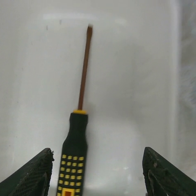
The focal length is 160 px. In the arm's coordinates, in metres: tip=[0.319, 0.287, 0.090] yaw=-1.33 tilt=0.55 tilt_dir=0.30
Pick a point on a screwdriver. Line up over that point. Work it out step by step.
Screwdriver: pixel (77, 130)
Spot straight below the gripper: (100, 137)
Error right in the picture ≈ -0.022 m
Error up in the picture ≈ 0.008 m
Picture right, in the arm's axes = (cos(yaw), sin(yaw)) = (cos(-1.33), sin(-1.33)) = (0.238, -0.971)
Picture up, in the arm's axes = (-sin(yaw), cos(yaw)) = (0.971, 0.238)
Move = error right · picture right + error up · picture up = -0.022 · (0.238, -0.971) + 0.008 · (0.971, 0.238) = (0.003, 0.023) m
Goal = tip + move = (0.319, 0.287) + (0.003, 0.023) = (0.322, 0.310) m
Distance to move = √(0.003² + 0.023²) = 0.023 m
Lined up before the move (within 0.02 m)? 0.023 ≥ 0.02, so no
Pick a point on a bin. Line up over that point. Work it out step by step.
Bin: pixel (11, 81)
Spot straight below the gripper: (100, 137)
Error right in the picture ≈ -0.103 m
Error up in the picture ≈ 0.062 m
Picture right, in the arm's axes = (cos(yaw), sin(yaw)) = (cos(-1.33), sin(-1.33)) = (0.238, -0.971)
Picture up, in the arm's axes = (-sin(yaw), cos(yaw)) = (0.971, 0.238)
Move = error right · picture right + error up · picture up = -0.103 · (0.238, -0.971) + 0.062 · (0.971, 0.238) = (0.036, 0.115) m
Goal = tip + move = (0.319, 0.287) + (0.036, 0.115) = (0.355, 0.402) m
Distance to move = √(0.036² + 0.115²) = 0.121 m
Lined up before the move (within 0.02 m)? 0.121 ≥ 0.02, so no
